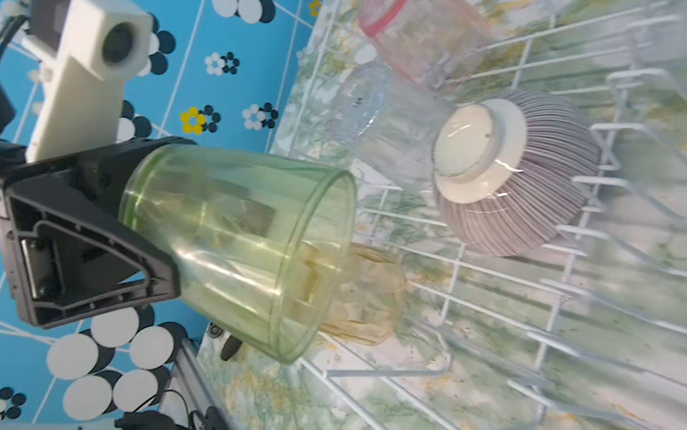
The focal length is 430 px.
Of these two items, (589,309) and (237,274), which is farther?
(589,309)

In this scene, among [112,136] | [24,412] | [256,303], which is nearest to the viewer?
[256,303]

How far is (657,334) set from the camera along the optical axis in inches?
10.04

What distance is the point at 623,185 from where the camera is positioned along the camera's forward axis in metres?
0.283

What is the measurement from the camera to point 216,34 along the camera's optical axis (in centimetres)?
75.7

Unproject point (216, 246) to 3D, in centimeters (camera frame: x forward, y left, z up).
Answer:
(16.5, 5.0, -1.1)

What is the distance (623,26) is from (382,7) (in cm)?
17.4

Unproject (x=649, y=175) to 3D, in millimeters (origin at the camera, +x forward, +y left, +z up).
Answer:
(284, -185, 23)

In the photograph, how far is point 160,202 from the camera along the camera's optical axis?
17.7 cm

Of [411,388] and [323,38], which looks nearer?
[411,388]

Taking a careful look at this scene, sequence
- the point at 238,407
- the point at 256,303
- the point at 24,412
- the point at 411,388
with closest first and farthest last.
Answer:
the point at 256,303 → the point at 411,388 → the point at 238,407 → the point at 24,412

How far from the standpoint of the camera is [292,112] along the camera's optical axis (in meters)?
0.728

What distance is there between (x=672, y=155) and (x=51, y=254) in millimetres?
344

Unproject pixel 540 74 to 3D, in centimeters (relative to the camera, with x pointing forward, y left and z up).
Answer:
(37.0, -15.7, 10.7)

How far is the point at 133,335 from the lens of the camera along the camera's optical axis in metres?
0.748

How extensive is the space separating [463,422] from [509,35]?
1.029 feet

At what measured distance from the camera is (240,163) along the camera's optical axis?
179 millimetres

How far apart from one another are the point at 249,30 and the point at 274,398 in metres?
0.603

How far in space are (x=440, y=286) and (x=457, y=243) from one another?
0.037 metres

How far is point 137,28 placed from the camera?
204mm

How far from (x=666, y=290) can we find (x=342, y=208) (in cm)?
19.6

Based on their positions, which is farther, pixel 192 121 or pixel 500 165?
pixel 192 121

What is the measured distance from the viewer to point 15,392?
65.6 cm
